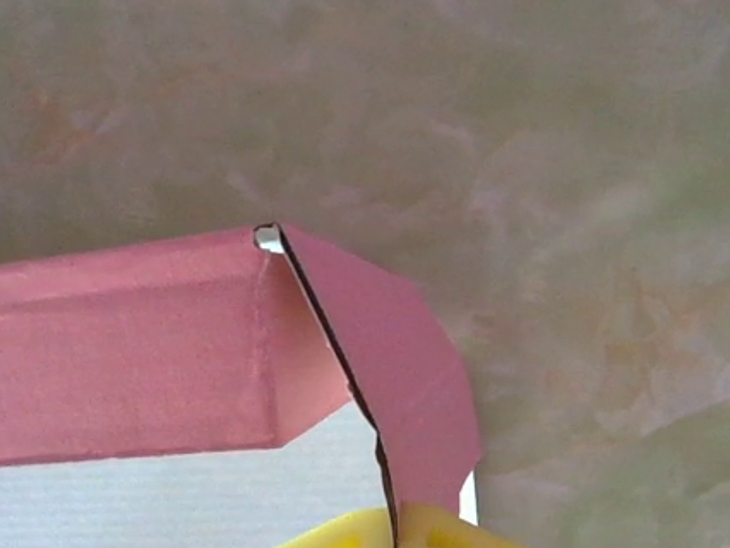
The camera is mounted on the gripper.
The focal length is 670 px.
Query: Say which is more distant from the camera: the spot at pixel (113,512) or the spot at pixel (379,528).
Result: From the camera's viewpoint, the farther of the spot at pixel (113,512) and the spot at pixel (379,528) is the spot at pixel (113,512).
Query: What is the distance between the camera and the spot at pixel (602,24)?
Result: The estimated depth of the spot at pixel (602,24) from the camera is 8.1 in.
Query: In three-dimensional space, how far apart are the spot at pixel (113,512) and the spot at pixel (365,485)?
Result: The Euclidean distance from the spot at pixel (113,512) to the spot at pixel (365,485) measures 3.5 in.
Query: Work out how far the spot at pixel (72,506) is from the camera's viewpoint.
Result: The z-distance from the camera to the spot at pixel (72,506) is 9.2 in.
Query: What's the camera's distance to the spot at pixel (240,19)?
Result: As far as I can tell, the spot at pixel (240,19) is 8.6 in from the camera.
